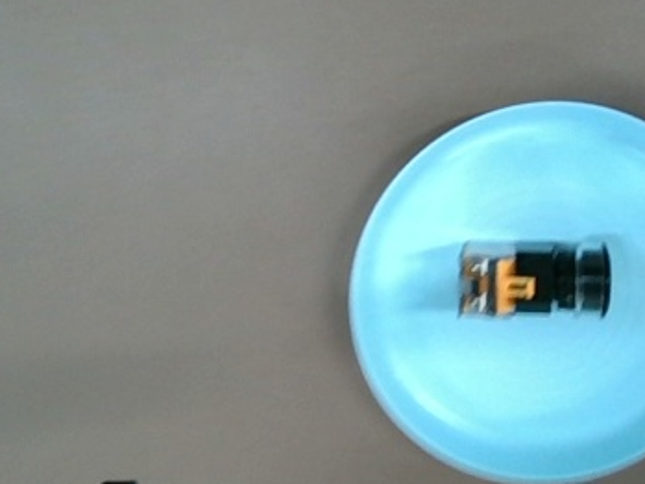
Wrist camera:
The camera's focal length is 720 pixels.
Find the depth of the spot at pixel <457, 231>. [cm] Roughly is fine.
About 34 cm from the camera.

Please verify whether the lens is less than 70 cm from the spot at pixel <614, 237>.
yes

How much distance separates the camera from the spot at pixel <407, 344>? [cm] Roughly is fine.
That's 35 cm.

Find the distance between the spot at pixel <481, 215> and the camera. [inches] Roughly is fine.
About 13 in from the camera.

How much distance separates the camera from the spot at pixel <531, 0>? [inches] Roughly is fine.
Somewhere near 13 in.

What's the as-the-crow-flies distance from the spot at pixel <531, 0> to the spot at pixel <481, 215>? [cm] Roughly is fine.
It's about 10 cm.

